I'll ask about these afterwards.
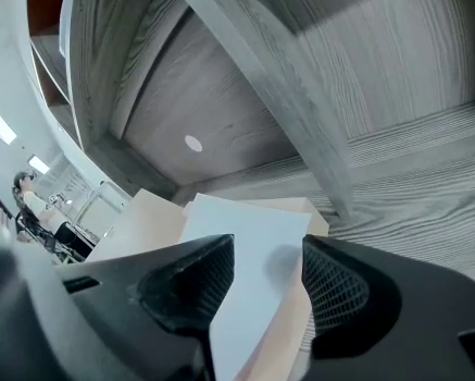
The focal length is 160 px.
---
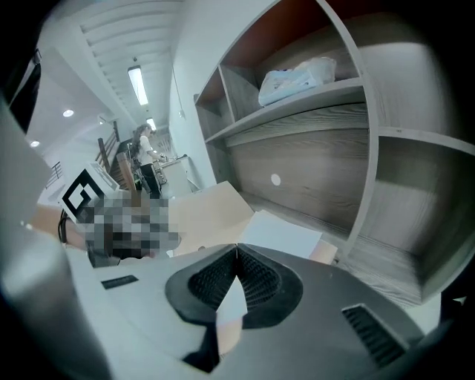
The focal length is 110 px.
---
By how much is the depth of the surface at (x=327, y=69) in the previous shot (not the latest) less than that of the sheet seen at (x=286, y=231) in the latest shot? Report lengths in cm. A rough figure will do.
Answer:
11 cm
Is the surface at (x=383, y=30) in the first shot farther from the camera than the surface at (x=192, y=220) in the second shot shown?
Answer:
no
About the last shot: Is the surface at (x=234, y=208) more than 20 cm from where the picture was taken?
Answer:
yes
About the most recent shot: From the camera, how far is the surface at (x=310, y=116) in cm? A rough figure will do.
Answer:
22 cm
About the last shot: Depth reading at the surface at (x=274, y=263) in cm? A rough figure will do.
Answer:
6 cm
